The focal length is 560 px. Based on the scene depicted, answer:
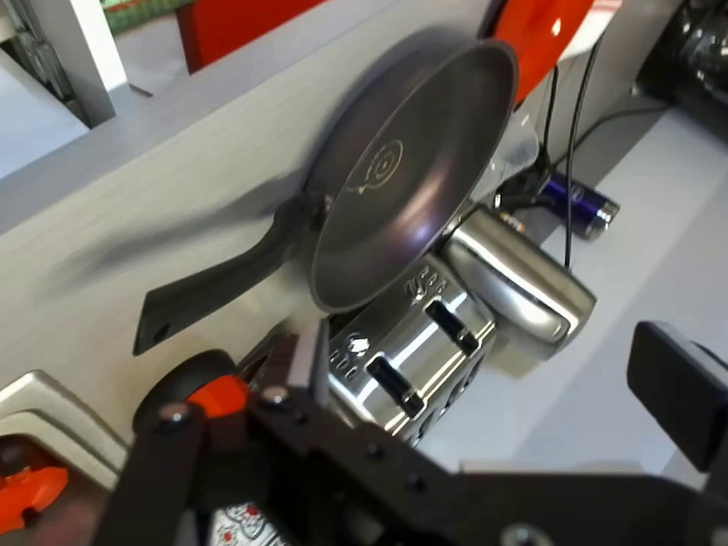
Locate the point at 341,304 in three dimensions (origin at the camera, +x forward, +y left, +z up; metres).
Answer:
(0.572, 0.023, -0.032)

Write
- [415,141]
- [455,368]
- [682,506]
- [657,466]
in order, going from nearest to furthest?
[682,506] < [415,141] < [455,368] < [657,466]

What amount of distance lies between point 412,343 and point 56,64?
1.671 feet

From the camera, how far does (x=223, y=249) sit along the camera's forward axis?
463 millimetres

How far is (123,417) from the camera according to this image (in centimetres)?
51.5

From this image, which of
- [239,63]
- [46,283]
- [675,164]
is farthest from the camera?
[675,164]

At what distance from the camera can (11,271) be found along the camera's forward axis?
315 mm

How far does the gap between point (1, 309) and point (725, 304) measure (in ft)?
3.734

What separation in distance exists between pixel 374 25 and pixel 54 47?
22.7 cm

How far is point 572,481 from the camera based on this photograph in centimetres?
9.5

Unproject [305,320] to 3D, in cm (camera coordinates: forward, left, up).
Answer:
(69.5, 7.2, -5.9)

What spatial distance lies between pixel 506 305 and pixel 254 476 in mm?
700

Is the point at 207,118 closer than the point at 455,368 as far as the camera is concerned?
Yes

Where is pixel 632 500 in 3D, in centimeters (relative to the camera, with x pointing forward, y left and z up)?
(8.9, -4.3, -3.7)

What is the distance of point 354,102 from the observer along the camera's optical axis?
0.461 metres

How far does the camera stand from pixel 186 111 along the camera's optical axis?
1.154ft

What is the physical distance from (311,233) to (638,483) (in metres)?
0.382

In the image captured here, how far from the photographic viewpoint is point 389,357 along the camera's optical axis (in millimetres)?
729

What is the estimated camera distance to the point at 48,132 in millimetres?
389

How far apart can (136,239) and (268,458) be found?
0.979 feet

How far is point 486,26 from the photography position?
0.550 m

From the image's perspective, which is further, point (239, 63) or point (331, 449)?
point (239, 63)

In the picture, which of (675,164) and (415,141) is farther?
(675,164)
